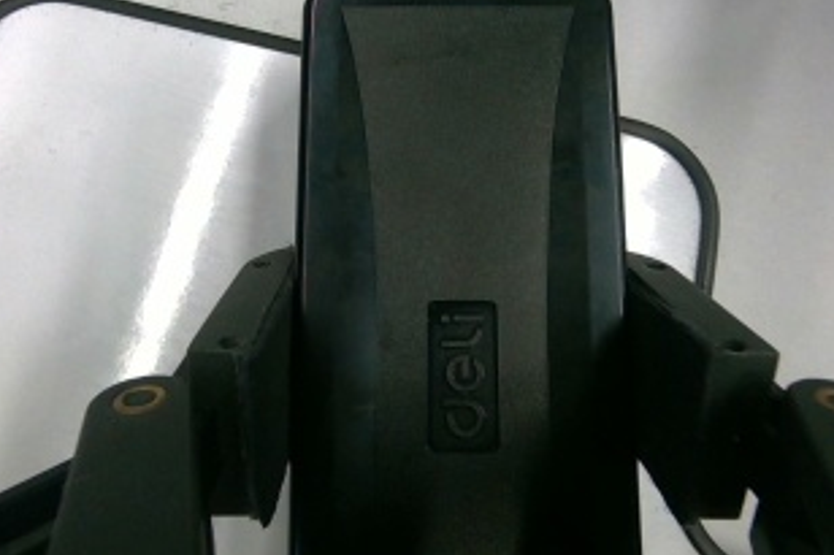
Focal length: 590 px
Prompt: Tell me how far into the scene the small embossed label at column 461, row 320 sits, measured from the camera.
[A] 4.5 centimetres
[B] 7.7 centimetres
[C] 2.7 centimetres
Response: B

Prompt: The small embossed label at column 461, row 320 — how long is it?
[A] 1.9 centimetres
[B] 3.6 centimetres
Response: A

